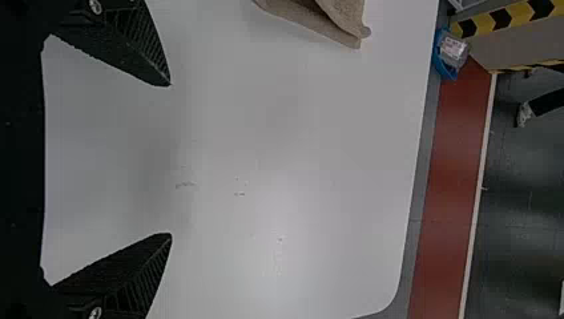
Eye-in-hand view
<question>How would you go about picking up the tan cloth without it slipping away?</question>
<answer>Pinch a raised fold or a loose edge of it and lift slowly so it doesn't slide or bunch up.</answer>
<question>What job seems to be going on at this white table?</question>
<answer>It isn't certain, but it looks like a setup for picking up or folding the tan cloth on the table.</answer>
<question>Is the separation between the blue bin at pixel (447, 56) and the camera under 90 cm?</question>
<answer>No</answer>
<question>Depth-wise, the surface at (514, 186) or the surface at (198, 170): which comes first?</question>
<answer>The surface at (198, 170)</answer>
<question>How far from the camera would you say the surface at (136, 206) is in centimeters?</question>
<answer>20.4 cm</answer>
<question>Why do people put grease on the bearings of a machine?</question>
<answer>Grease cuts friction and wear so the moving parts turn smoothly and last longer.</answer>
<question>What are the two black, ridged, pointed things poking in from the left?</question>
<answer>They look like the fingers of a robot gripper.</answer>
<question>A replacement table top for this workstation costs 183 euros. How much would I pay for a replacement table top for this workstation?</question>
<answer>It would cost 183 euros.</answer>
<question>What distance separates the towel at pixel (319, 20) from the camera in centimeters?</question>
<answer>27.7 cm</answer>
